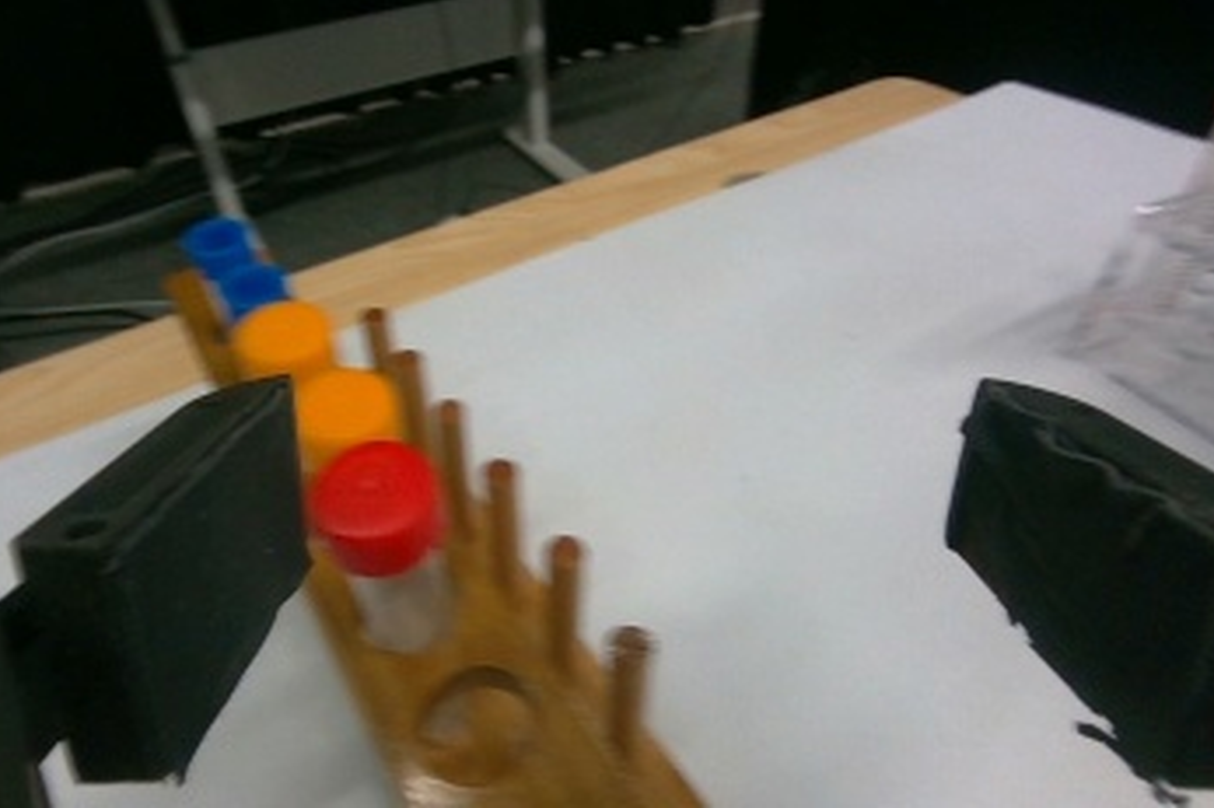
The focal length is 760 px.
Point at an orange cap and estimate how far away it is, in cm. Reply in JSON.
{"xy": [281, 337], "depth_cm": 16.5}
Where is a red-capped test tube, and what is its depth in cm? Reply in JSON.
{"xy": [379, 519], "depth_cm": 12.5}
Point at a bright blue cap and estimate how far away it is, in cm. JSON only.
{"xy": [218, 239], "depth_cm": 21.1}
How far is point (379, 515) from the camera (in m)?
0.125
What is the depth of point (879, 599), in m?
0.254
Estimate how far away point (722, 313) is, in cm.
37.7
